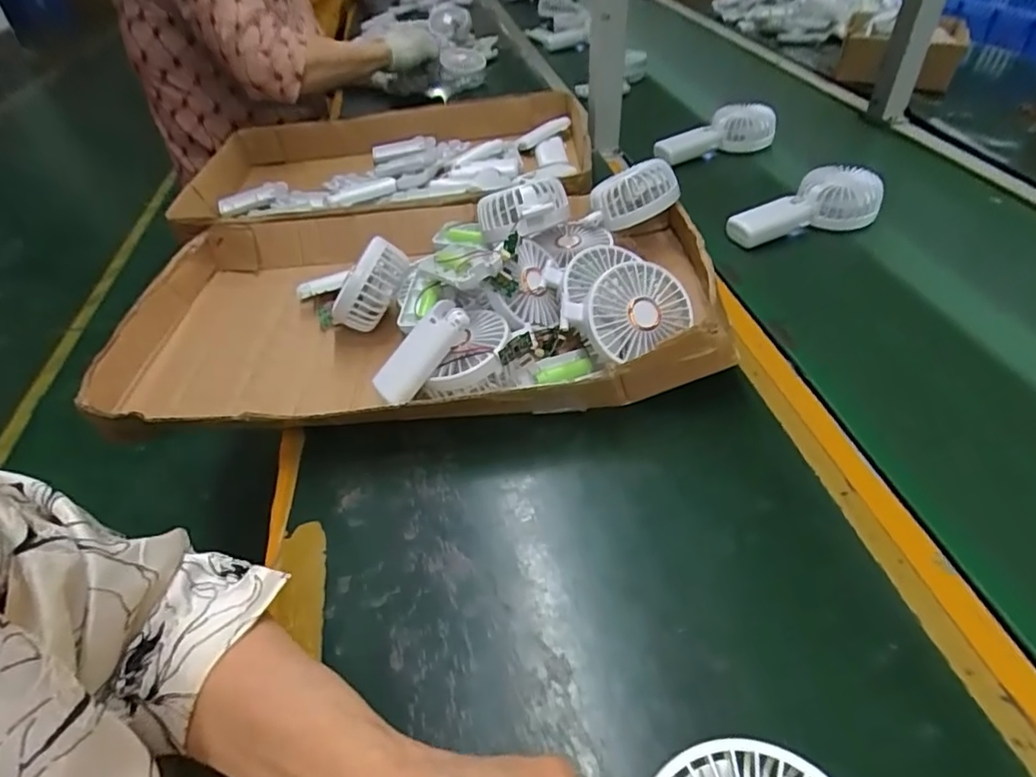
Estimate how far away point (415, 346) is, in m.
0.443
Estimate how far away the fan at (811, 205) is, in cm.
65.3
